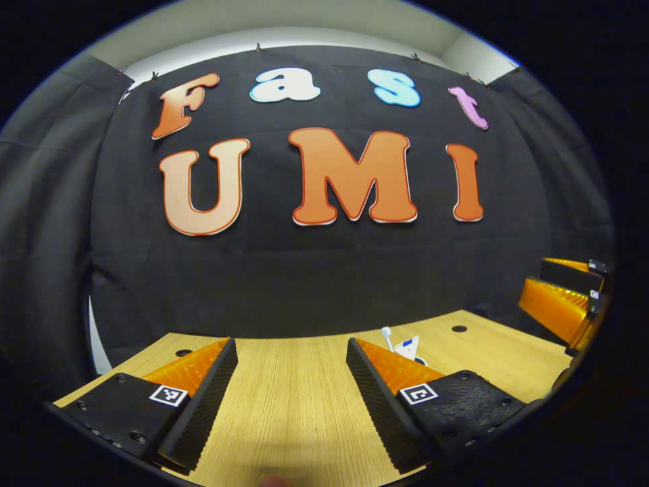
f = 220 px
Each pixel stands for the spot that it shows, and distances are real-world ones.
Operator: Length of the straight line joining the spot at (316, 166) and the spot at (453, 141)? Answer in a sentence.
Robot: The estimated distance from the spot at (453, 141) to the spot at (316, 166) is 41.8 centimetres.
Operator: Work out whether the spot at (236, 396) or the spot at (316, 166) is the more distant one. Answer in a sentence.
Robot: Measured from the camera, the farther of the spot at (236, 396) and the spot at (316, 166) is the spot at (316, 166).
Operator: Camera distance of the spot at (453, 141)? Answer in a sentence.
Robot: Measured from the camera, the spot at (453, 141) is 46.9 centimetres away.
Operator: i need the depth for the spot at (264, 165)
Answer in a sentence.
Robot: From where the picture was taken, the spot at (264, 165) is about 42.8 centimetres away.
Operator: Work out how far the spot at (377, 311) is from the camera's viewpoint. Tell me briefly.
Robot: The spot at (377, 311) is at a depth of 49.6 centimetres.
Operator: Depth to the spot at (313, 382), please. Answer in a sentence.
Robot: In camera coordinates, the spot at (313, 382) has a depth of 27.7 centimetres.
